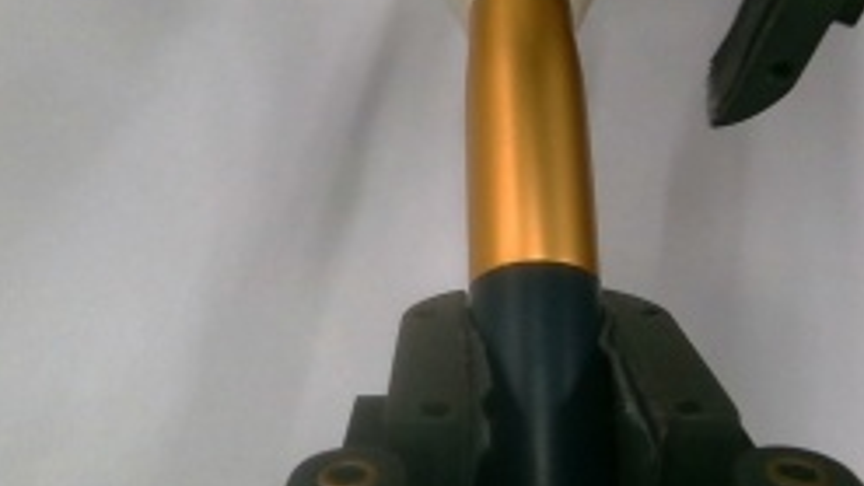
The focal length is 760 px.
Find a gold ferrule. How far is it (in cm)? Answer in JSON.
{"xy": [533, 222], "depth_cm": 8.3}
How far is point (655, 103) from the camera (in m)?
0.197
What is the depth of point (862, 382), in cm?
17.4
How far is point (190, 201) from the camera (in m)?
0.162
